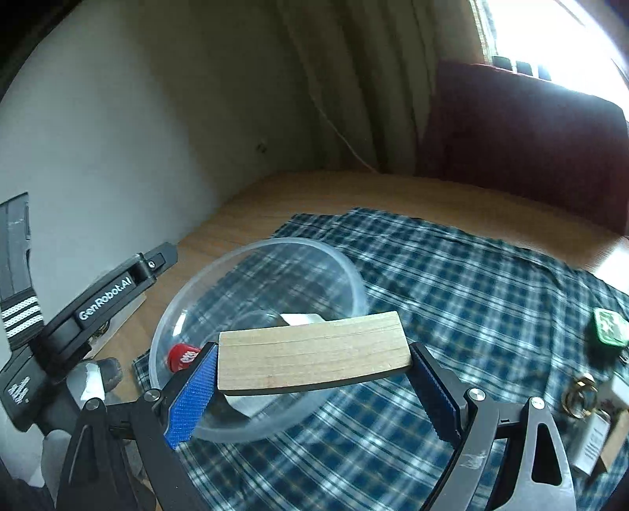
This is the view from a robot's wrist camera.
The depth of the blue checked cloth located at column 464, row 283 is 0.198 m.
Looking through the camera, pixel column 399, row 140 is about 0.516 m away.
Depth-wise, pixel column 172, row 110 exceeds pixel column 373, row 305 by 0.153 m.
